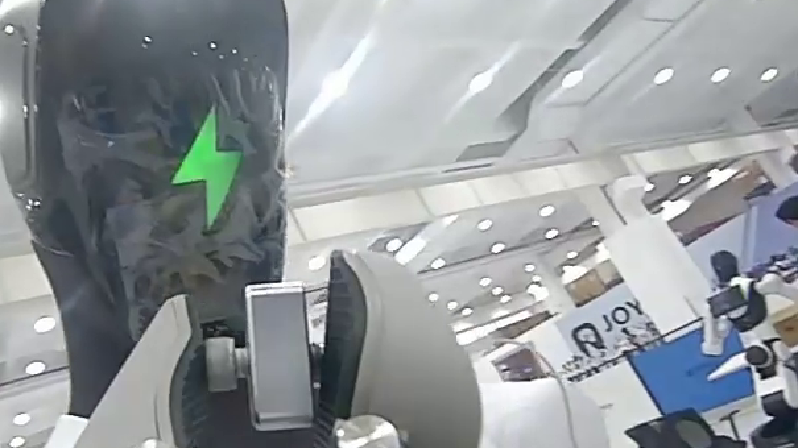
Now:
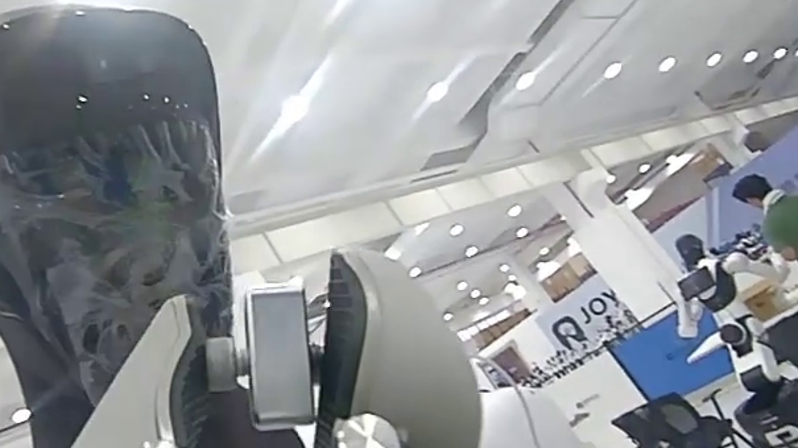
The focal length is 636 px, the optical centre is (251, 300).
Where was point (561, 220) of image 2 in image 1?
[593, 225]
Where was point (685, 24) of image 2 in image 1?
[743, 35]
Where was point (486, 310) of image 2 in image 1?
[506, 308]
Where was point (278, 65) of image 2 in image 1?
[323, 40]
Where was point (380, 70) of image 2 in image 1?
[426, 55]
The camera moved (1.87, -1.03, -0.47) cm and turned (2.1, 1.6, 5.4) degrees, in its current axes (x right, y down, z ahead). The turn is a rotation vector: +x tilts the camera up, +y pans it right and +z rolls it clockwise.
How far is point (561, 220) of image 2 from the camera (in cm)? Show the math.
Match in image 1: (593, 225)
Lens distortion: small
Without the rotation = (593, 225) rotated by (-2.1, -1.6, -5.4) degrees = (562, 219)
Shift in x = 562 - 561 = 1 px, too small to triangulate
Depth ≈ 672.2 cm
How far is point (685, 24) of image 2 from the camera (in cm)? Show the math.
Match in image 1: (743, 35)
Lens distortion: small
Without the rotation = (743, 35) rotated by (-2.1, -1.6, -5.4) degrees = (683, 24)
Shift in x = 683 - 685 = -2 px, too small to triangulate
Depth ≈ 641.5 cm
